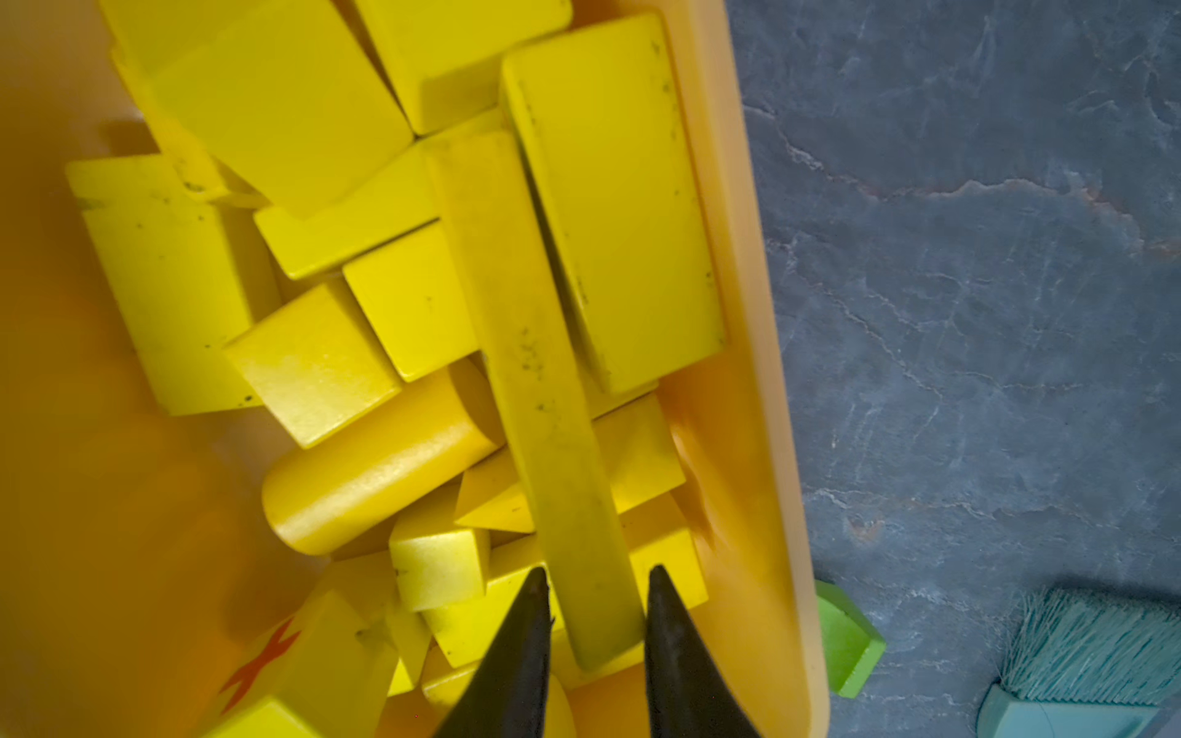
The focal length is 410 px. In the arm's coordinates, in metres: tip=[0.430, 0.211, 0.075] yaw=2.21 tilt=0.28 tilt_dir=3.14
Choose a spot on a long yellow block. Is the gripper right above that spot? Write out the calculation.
Long yellow block: pixel (633, 182)
Spot straight below the gripper: (595, 594)
Offset right in the picture ~ 0.006 m
Offset up in the picture ~ 0.083 m
Picture right, in the arm's axes = (cos(yaw), sin(yaw)) = (cos(2.21), sin(2.21)) = (-0.597, 0.803)
Picture up, in the arm's axes = (-sin(yaw), cos(yaw)) = (-0.803, -0.597)
Move = offset right * picture right + offset up * picture up = 0.006 * (-0.597, 0.803) + 0.083 * (-0.803, -0.597) = (-0.070, -0.045) m
New position = tip + move = (0.430, 0.211) + (-0.070, -0.045) = (0.360, 0.166) m
Length of the move = sqrt((-0.070)**2 + (-0.045)**2) = 0.083 m
Lined up (within 0.02 m)? 0.083 >= 0.02, so no
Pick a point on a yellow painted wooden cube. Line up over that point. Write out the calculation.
Yellow painted wooden cube: pixel (314, 362)
Spot straight below the gripper: (595, 594)
Offset right in the picture ~ -0.065 m
Offset up in the picture ~ 0.047 m
Picture right, in the arm's axes = (cos(yaw), sin(yaw)) = (cos(2.21), sin(2.21)) = (-0.597, 0.803)
Picture up, in the arm's axes = (-sin(yaw), cos(yaw)) = (-0.803, -0.597)
Move = offset right * picture right + offset up * picture up = -0.065 * (-0.597, 0.803) + 0.047 * (-0.803, -0.597) = (0.001, -0.080) m
New position = tip + move = (0.430, 0.211) + (0.001, -0.080) = (0.431, 0.131) m
Length of the move = sqrt(0.001**2 + (-0.080)**2) = 0.080 m
Lined up before the move (within 0.02 m)? 0.080 >= 0.02, so no
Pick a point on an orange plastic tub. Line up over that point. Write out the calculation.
Orange plastic tub: pixel (149, 572)
Spot straight below the gripper: (595, 594)
Offset right in the picture ~ -0.108 m
Offset up in the picture ~ -0.001 m
Picture right, in the arm's axes = (cos(yaw), sin(yaw)) = (cos(2.21), sin(2.21)) = (-0.597, 0.803)
Picture up, in the arm's axes = (-sin(yaw), cos(yaw)) = (-0.803, -0.597)
Move = offset right * picture right + offset up * picture up = -0.108 * (-0.597, 0.803) + (-0.001) * (-0.803, -0.597) = (0.065, -0.086) m
New position = tip + move = (0.430, 0.211) + (0.065, -0.086) = (0.495, 0.125) m
Length of the move = sqrt(0.065**2 + (-0.086)**2) = 0.108 m
Lined up before the move (within 0.02 m)? 0.108 >= 0.02, so no
